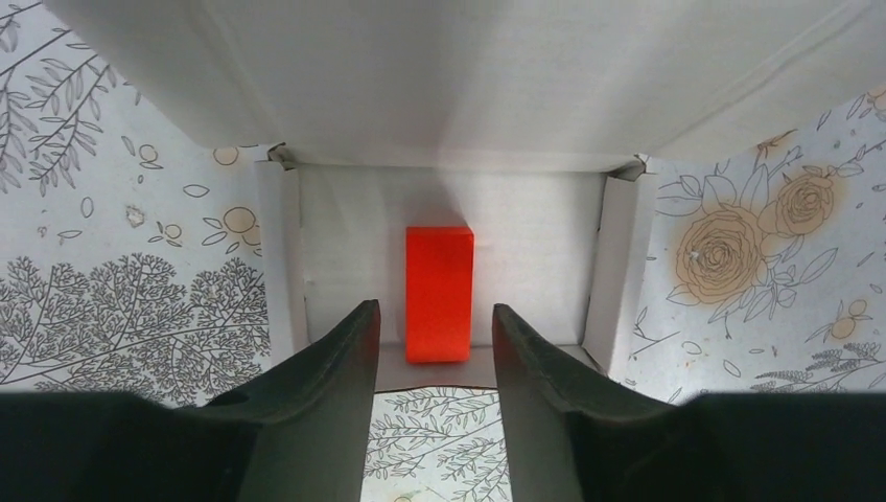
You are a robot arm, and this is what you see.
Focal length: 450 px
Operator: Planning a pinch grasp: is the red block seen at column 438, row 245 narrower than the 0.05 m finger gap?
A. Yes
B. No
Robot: A. Yes
